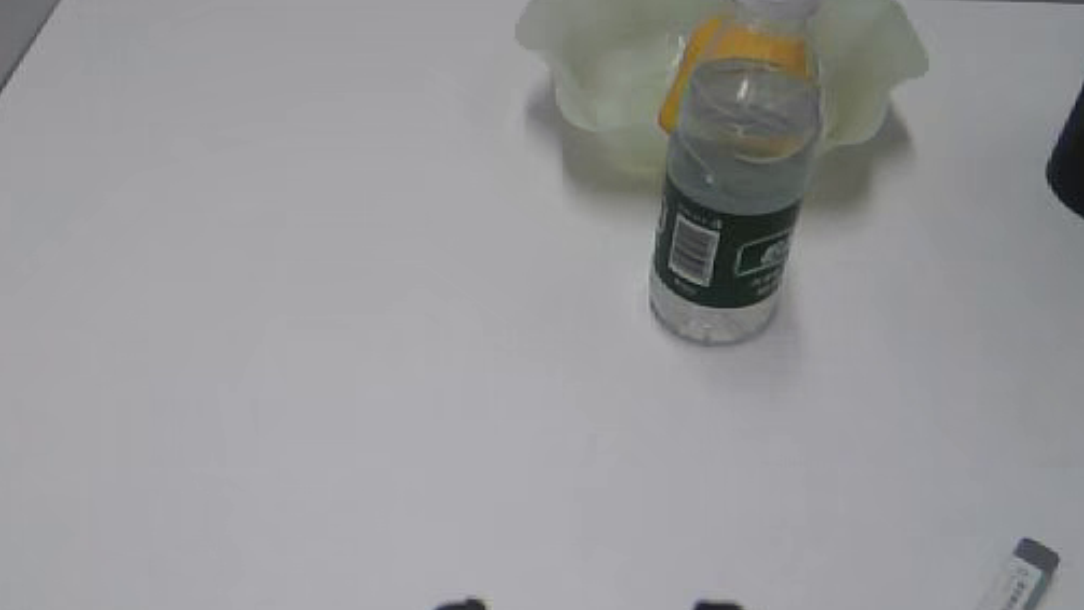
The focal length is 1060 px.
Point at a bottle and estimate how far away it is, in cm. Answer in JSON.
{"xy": [742, 143], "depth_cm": 39.9}
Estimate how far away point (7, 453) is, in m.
0.424
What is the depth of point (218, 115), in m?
0.576
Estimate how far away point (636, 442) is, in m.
0.438
